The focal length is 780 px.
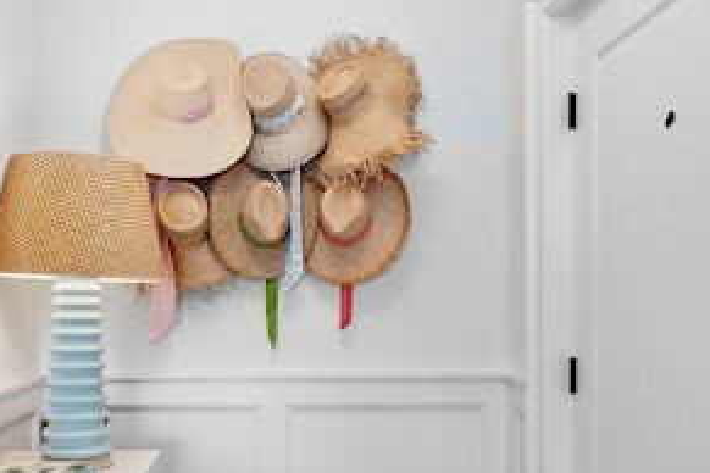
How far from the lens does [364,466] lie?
7.98 ft

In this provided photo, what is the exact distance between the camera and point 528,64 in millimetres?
2350

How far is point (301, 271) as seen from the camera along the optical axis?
92.5 inches

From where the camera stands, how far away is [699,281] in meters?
1.63

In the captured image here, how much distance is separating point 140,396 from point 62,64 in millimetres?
1070

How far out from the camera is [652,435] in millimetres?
1769

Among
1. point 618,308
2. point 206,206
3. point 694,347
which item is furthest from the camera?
point 206,206

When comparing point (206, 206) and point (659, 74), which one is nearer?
point (659, 74)

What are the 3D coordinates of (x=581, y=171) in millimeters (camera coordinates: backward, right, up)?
(-2185, 590, 160)

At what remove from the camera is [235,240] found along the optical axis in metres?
2.35

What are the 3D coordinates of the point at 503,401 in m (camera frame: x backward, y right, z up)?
(-2.48, 0.46, -0.53)

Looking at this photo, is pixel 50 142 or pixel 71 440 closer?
pixel 71 440

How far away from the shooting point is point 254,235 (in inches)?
89.9

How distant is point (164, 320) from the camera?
2327mm

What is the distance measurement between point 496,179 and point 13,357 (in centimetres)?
156

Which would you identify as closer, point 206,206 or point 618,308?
point 618,308

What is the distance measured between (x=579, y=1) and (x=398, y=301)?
964 mm

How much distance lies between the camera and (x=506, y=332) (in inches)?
98.2

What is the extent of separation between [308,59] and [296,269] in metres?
0.67

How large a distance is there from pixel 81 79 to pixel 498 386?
1.63m

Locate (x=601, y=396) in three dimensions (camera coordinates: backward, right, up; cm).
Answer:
(-202, 61, -41)

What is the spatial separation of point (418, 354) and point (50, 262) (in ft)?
4.17

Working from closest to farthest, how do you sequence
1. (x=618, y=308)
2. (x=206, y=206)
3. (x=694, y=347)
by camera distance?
(x=694, y=347) → (x=618, y=308) → (x=206, y=206)
